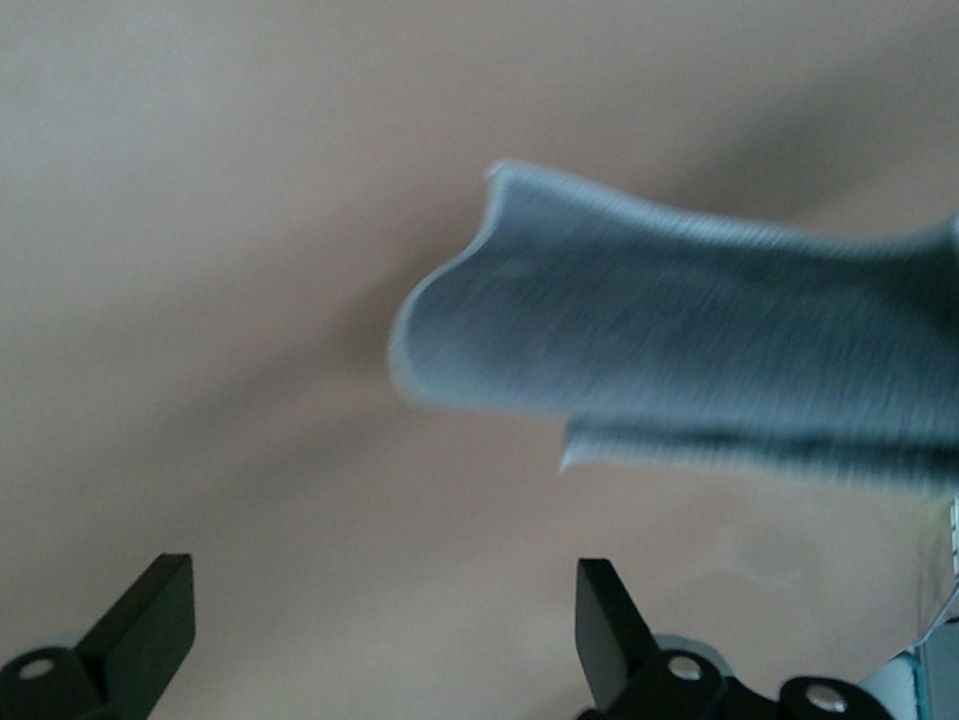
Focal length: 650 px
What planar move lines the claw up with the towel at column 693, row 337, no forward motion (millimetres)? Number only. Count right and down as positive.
[+135, -44]
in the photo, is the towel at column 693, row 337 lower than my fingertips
no
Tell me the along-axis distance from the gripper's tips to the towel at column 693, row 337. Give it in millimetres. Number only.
145
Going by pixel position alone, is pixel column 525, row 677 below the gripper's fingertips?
yes
